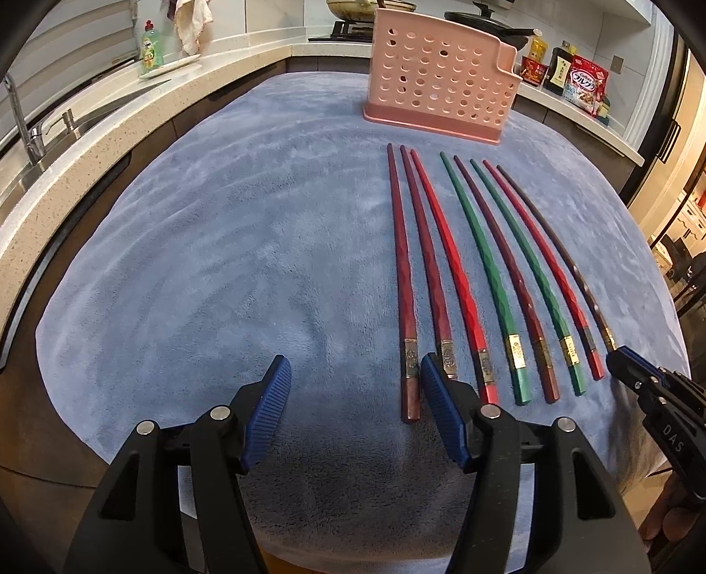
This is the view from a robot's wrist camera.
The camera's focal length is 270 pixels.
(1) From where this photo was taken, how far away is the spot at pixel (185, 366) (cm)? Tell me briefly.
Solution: Looking through the camera, the spot at pixel (185, 366) is about 11.5 centimeters away.
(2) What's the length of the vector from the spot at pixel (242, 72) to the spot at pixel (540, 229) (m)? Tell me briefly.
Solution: Going straight from the spot at pixel (242, 72) to the spot at pixel (540, 229) covers 0.571 meters.
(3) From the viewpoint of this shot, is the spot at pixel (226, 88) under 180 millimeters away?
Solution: Nope
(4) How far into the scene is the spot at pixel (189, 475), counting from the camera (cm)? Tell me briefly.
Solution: The spot at pixel (189, 475) has a depth from the camera of 8.6 centimeters.
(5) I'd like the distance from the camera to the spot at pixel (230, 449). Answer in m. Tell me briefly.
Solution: The spot at pixel (230, 449) appears at a camera distance of 0.061 meters.
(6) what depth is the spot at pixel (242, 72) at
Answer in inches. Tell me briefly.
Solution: Seen from the camera, the spot at pixel (242, 72) lies at a depth of 15.3 inches.
